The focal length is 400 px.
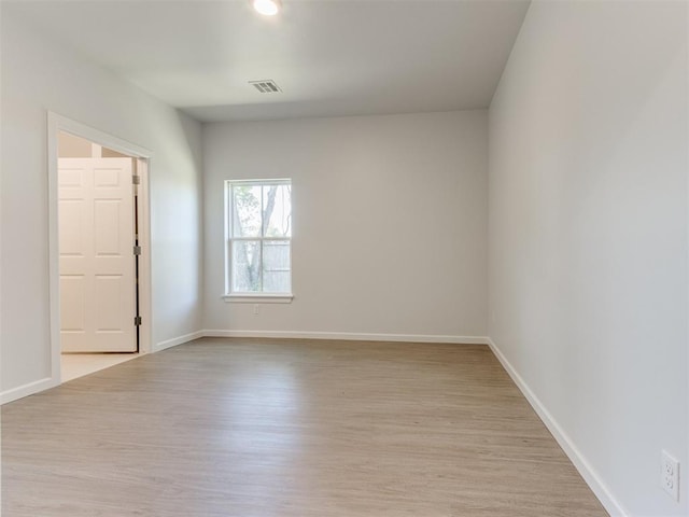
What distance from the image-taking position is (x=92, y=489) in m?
1.71

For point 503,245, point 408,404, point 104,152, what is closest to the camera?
point 408,404

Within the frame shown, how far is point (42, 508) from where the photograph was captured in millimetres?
1582

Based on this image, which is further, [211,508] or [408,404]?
[408,404]

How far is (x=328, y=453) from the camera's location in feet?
6.59

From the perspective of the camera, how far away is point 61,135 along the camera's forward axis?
4418mm

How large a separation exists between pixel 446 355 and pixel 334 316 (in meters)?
1.53

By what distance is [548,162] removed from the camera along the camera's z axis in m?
2.32

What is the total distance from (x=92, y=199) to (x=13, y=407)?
224 centimetres

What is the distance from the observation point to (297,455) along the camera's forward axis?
200cm

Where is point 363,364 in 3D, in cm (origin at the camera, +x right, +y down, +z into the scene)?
(18, 102, 379)

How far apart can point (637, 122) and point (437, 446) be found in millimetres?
1706

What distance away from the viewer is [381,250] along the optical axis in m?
4.93

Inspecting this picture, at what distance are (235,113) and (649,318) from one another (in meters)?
4.76

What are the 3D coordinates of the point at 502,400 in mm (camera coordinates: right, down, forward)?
(1110, 997, 2781)

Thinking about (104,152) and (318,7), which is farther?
(104,152)

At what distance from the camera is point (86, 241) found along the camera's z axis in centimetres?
413

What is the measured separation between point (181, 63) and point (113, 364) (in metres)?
2.88

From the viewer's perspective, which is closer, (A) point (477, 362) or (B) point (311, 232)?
(A) point (477, 362)

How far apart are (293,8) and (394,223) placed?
2.71 metres

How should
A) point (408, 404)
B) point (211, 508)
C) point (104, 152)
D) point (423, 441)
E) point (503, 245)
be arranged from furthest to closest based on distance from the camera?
point (104, 152) → point (503, 245) → point (408, 404) → point (423, 441) → point (211, 508)

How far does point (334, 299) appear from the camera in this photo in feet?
16.5

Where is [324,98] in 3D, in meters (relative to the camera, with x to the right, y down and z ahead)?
(-0.22, -1.77, 4.37)
